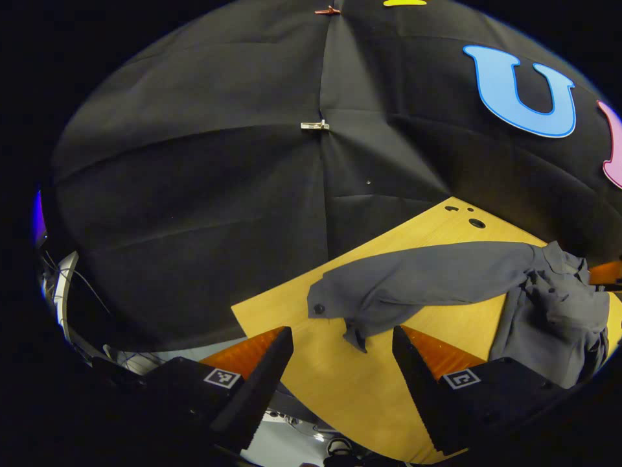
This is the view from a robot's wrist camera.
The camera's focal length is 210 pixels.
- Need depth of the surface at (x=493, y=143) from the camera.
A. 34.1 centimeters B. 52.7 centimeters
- A
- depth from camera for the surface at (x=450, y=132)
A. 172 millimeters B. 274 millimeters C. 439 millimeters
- C
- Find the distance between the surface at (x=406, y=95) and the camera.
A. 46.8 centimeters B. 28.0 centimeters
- A
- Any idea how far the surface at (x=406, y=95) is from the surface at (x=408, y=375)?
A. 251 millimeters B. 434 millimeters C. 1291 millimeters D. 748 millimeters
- D
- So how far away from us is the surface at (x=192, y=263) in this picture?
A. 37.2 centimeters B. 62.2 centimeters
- B
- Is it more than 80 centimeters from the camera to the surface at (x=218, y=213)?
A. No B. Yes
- A
